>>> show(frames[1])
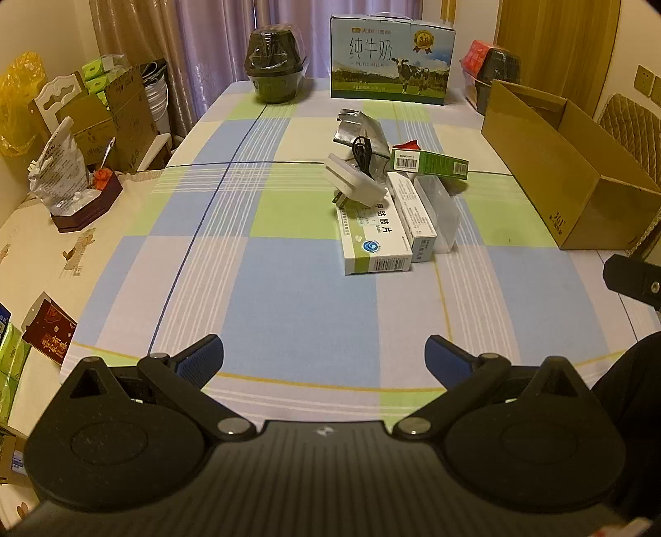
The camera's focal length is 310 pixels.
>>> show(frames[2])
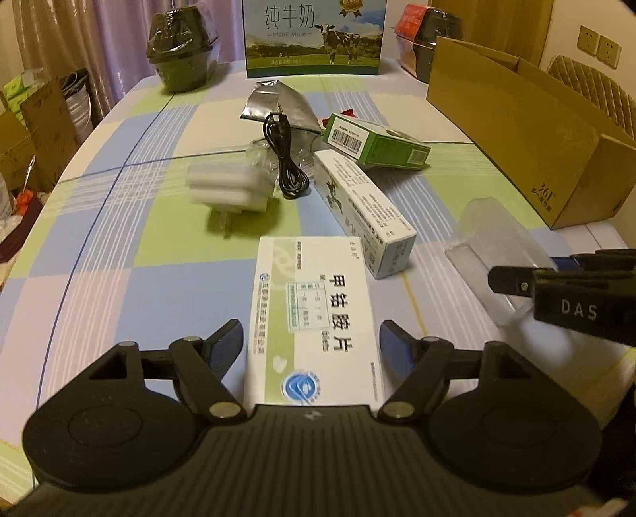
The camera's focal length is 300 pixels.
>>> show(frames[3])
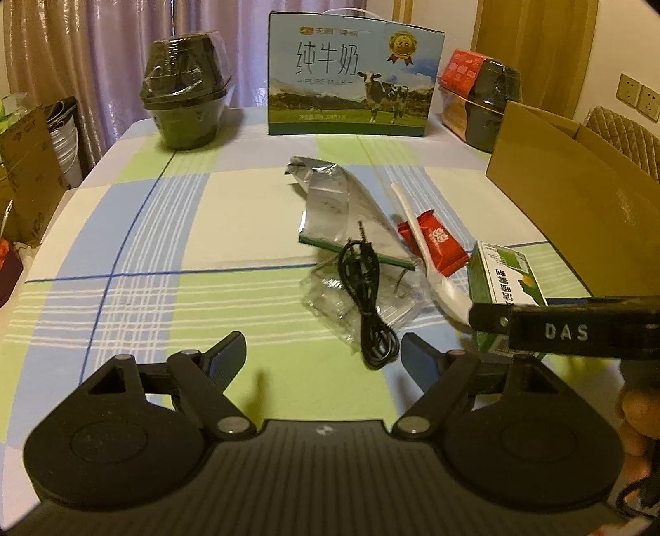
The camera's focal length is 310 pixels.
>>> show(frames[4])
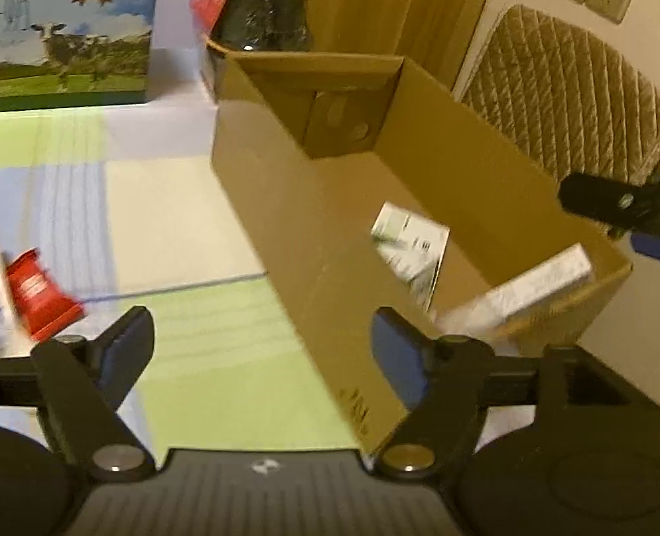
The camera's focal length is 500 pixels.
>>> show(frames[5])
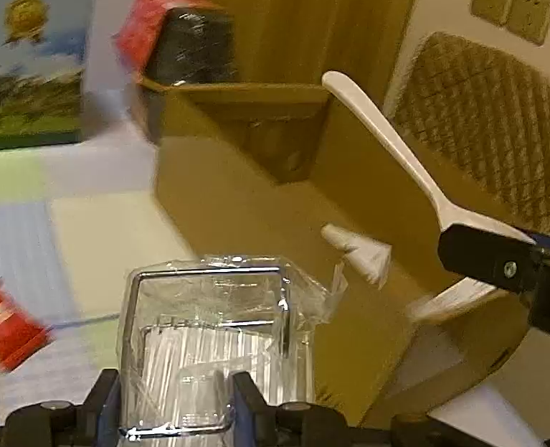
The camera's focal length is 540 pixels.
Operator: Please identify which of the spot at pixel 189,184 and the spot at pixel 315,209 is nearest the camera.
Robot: The spot at pixel 189,184.
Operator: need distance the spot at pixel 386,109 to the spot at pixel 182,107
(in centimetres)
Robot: 73.4cm.
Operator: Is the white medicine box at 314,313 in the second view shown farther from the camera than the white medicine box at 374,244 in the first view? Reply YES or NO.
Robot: NO.
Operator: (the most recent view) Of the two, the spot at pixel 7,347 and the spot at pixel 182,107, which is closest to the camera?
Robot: The spot at pixel 7,347.
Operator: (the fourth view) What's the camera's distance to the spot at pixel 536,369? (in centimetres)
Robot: 9.2cm.
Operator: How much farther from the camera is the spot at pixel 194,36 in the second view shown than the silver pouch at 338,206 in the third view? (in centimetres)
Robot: 18.0cm.
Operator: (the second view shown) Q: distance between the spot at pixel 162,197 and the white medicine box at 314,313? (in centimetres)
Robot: 22.3cm.
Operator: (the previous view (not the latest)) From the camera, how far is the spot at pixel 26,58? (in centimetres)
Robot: 43.4cm.
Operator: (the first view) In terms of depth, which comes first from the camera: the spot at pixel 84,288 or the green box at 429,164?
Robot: The green box at 429,164.
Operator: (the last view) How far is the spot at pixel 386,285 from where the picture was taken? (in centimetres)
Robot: 54.0cm.
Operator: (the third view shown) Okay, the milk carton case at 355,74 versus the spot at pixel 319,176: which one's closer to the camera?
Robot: The spot at pixel 319,176.
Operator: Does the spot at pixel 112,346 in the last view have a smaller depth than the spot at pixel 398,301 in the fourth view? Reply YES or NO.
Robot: NO.
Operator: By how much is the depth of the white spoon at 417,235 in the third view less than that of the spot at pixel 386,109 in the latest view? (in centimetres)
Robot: 85.3cm.
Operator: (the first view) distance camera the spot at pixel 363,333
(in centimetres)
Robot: 28.3cm.
